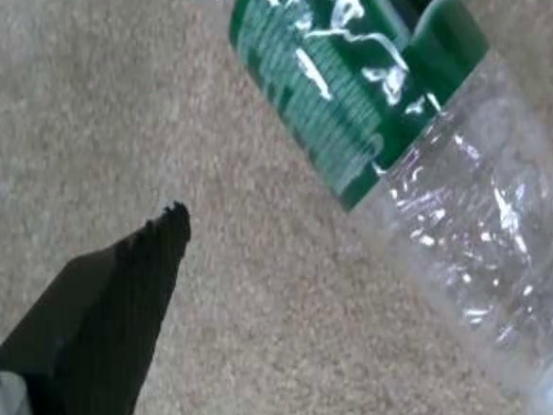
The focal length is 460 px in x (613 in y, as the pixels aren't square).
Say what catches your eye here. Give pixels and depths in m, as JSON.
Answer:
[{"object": "bottle", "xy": [416, 166], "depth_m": 0.120}]

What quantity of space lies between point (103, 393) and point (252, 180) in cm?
11.3

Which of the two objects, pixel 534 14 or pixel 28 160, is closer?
pixel 534 14

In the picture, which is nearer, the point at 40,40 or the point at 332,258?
the point at 332,258

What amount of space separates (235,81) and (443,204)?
0.102 m

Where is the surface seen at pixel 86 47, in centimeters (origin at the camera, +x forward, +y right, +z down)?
(21.6, -8.2, -5.2)

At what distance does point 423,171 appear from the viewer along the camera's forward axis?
0.394 feet

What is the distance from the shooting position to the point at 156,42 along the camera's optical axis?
0.204 metres

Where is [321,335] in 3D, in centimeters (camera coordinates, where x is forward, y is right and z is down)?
(18.5, 1.9, 3.9)

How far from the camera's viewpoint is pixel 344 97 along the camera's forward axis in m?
0.120

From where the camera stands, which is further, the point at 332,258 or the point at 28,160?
the point at 28,160

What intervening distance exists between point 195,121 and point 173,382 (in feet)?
0.283

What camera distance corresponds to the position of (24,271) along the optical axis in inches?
9.25

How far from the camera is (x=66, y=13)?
0.219m

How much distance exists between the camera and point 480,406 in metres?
0.166

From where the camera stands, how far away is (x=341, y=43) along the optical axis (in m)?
0.118

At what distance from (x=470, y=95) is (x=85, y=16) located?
0.171 m

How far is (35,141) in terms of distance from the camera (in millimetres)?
228
